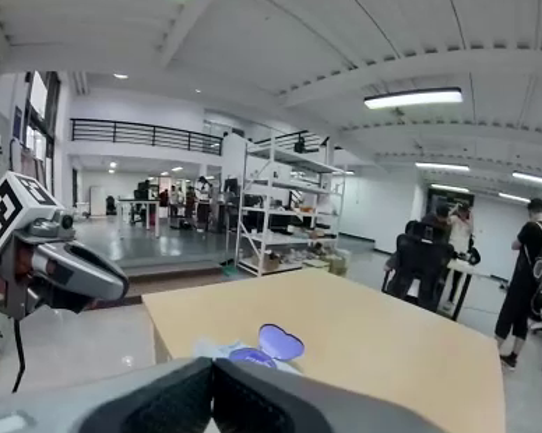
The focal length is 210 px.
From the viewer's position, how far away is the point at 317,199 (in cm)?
441.6

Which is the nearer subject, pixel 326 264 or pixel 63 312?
pixel 63 312

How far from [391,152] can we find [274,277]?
605.4cm

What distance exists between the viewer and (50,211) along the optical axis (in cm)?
16.5

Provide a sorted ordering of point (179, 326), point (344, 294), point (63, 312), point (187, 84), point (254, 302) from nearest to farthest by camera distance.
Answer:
point (179, 326), point (254, 302), point (344, 294), point (63, 312), point (187, 84)

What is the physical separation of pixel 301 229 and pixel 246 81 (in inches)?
104.19

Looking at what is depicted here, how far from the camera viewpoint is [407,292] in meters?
1.917

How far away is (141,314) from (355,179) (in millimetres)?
6681

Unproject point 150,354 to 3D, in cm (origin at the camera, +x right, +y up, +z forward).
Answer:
(-87.3, -103.7, 118.6)

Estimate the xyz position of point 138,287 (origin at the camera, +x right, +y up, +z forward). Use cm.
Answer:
(-149.5, -79.1, 199.2)

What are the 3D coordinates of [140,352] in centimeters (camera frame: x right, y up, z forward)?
(-95.0, -102.8, 116.5)

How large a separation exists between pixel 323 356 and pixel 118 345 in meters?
1.610

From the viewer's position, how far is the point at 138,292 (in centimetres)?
189.8

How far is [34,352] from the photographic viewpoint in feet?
2.266

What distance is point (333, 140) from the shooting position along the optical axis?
4780mm

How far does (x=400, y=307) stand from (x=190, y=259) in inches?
107.76

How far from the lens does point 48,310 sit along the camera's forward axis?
1.177 meters

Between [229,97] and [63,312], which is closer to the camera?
[63,312]

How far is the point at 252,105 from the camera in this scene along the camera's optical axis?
10.791ft

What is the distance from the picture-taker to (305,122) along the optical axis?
4.111 metres

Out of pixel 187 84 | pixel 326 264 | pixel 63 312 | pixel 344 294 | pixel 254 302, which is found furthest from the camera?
pixel 326 264

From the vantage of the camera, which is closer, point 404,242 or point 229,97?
point 404,242

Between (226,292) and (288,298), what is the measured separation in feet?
0.821
